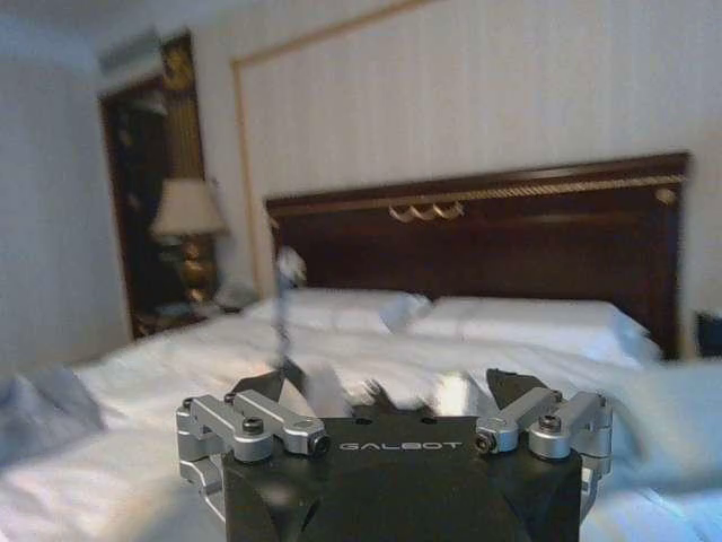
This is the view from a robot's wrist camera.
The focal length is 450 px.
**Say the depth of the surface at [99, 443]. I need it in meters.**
I'd say 0.962 m.

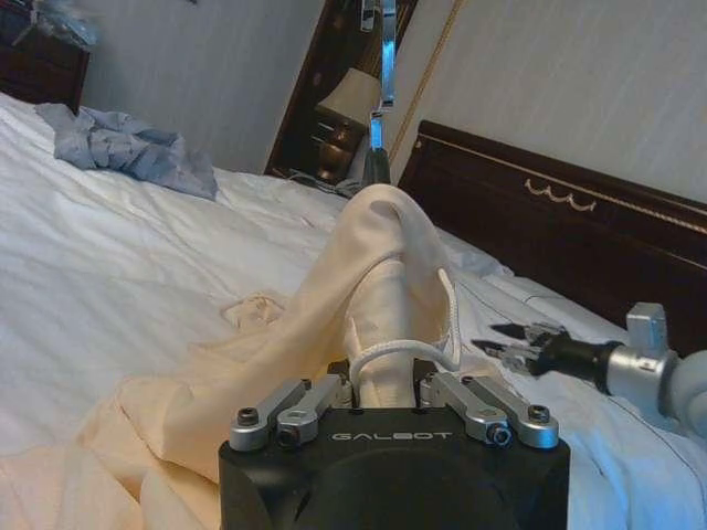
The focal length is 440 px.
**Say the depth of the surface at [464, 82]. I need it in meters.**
I'd say 2.438 m.

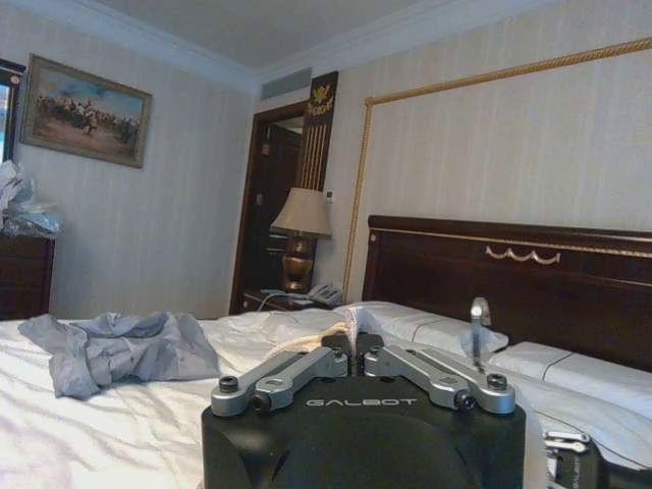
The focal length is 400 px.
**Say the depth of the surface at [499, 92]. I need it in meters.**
I'd say 2.069 m.

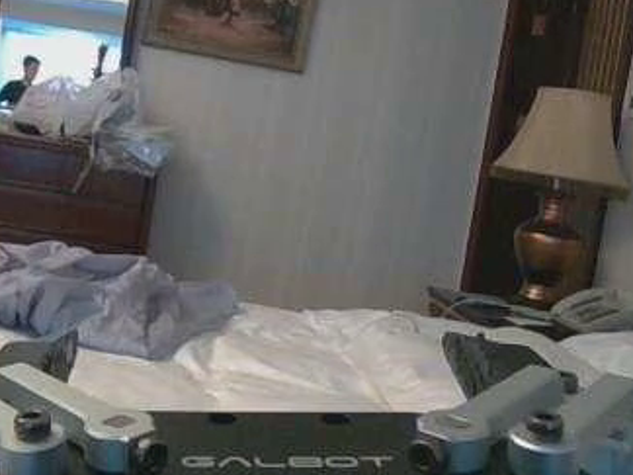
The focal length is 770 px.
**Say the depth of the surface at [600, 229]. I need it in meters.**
I'd say 2.767 m.

